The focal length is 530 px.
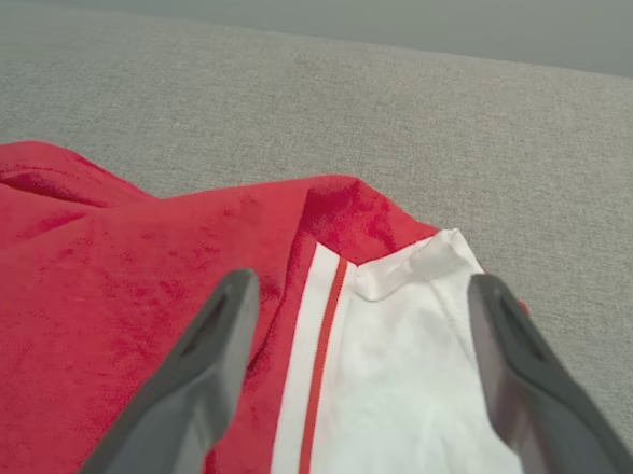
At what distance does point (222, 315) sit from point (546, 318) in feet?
0.621

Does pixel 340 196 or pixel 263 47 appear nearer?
pixel 340 196

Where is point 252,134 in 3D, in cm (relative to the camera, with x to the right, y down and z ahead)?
(-3.7, -6.0, 31.1)

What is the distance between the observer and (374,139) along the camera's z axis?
0.313 m

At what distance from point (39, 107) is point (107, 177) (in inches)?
3.98

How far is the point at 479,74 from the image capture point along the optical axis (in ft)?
1.270

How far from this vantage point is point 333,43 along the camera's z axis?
40.6cm

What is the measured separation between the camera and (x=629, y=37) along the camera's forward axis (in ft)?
1.867

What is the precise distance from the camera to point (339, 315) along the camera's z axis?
19.3cm

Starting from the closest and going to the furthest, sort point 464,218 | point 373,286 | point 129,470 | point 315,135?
point 129,470
point 373,286
point 464,218
point 315,135

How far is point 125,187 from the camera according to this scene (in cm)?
25.4

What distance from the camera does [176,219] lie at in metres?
0.191

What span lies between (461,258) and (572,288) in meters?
0.085

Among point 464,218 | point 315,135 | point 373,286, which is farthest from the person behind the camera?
point 315,135

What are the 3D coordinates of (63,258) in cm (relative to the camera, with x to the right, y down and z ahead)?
(-8.8, 0.7, 18.8)

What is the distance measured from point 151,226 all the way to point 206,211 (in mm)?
20

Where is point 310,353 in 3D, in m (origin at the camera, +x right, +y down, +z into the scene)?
(-0.002, 0.041, 0.184)

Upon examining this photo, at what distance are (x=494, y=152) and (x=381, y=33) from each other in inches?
14.37

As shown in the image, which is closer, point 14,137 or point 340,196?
point 340,196

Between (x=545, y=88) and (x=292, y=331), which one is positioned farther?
(x=545, y=88)

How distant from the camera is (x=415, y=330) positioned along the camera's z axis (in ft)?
0.632

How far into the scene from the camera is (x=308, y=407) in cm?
17.8

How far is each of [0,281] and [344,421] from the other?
0.127 meters
